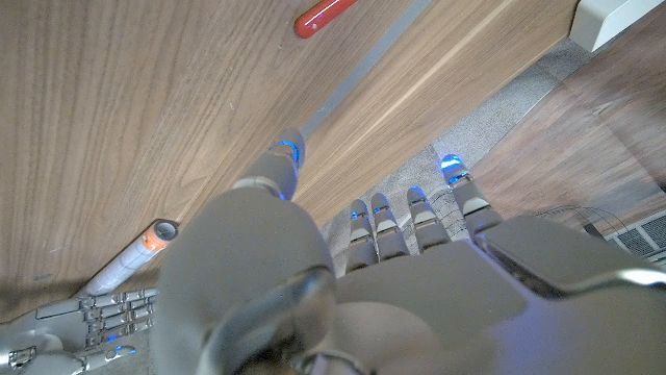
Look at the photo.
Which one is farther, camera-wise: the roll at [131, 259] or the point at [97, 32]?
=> roll at [131, 259]
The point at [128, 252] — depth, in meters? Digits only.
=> 0.388
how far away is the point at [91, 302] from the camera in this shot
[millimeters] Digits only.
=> 415
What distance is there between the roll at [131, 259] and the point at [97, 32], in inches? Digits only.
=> 13.3
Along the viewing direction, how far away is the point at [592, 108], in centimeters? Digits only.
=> 37.8
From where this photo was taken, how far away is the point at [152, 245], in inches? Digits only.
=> 14.9
